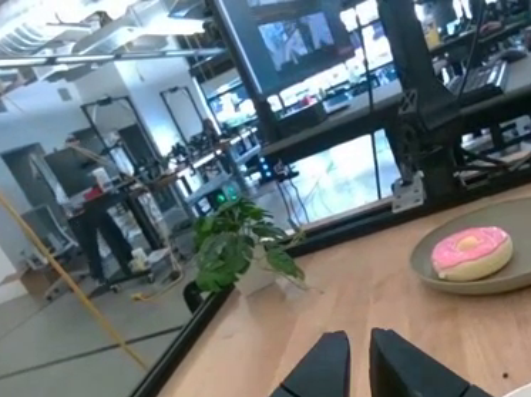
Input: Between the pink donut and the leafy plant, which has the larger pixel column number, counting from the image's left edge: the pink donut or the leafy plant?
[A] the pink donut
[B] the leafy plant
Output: A
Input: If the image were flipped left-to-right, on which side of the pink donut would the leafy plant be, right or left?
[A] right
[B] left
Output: A
